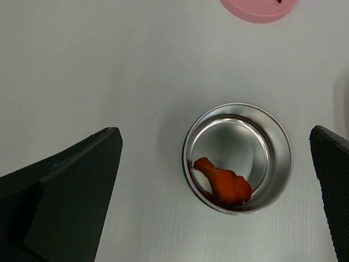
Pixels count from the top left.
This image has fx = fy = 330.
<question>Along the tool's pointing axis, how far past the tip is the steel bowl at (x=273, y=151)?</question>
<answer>11 centimeters or so.</answer>
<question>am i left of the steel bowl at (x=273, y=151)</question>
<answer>Yes.</answer>
